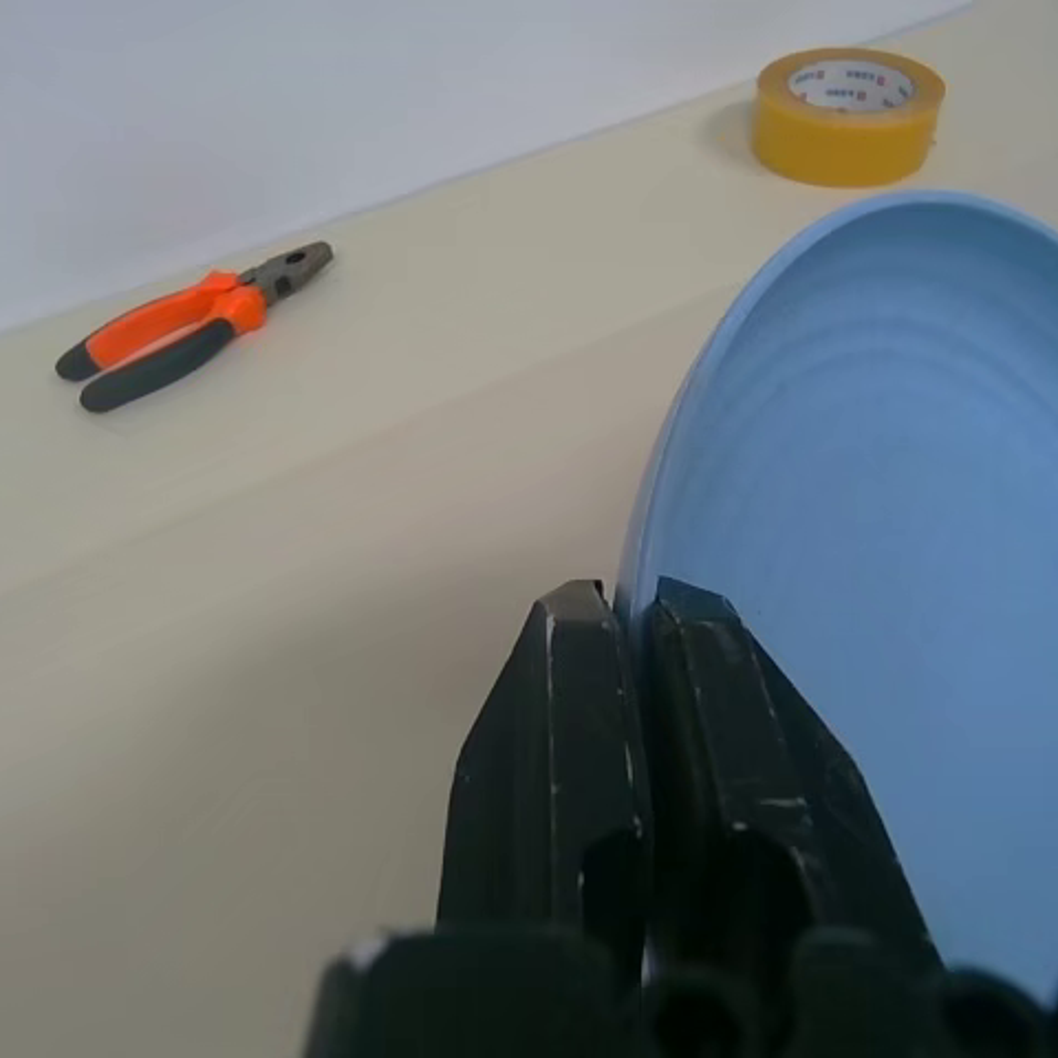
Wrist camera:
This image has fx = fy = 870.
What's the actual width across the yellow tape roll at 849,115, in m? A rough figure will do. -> 0.10 meters
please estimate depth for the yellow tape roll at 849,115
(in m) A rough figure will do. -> 0.46 meters
